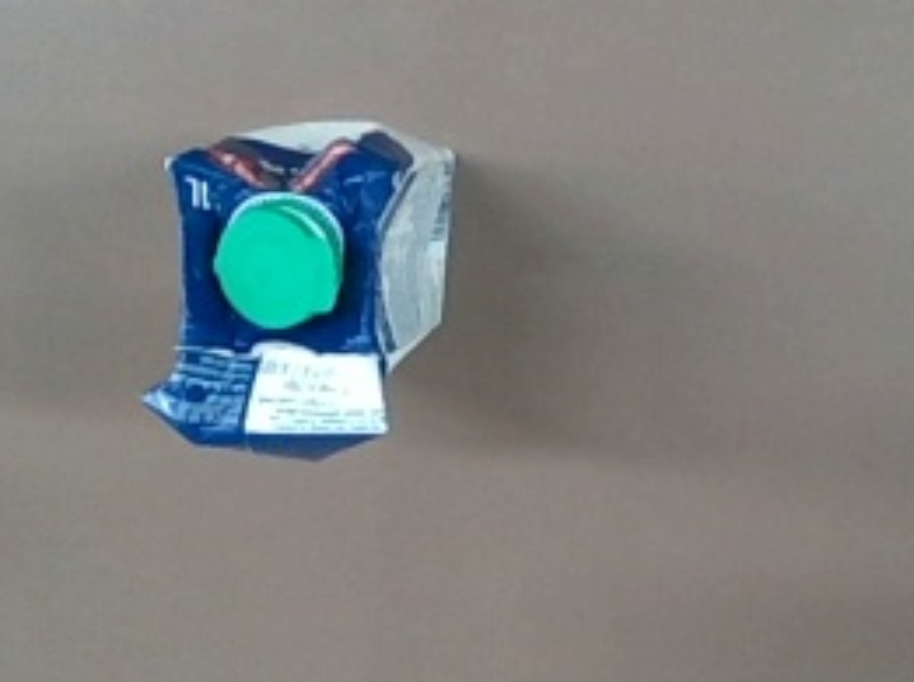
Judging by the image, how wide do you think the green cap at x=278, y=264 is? roughly 3.2 cm
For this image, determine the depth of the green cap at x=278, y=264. roughly 33.7 cm
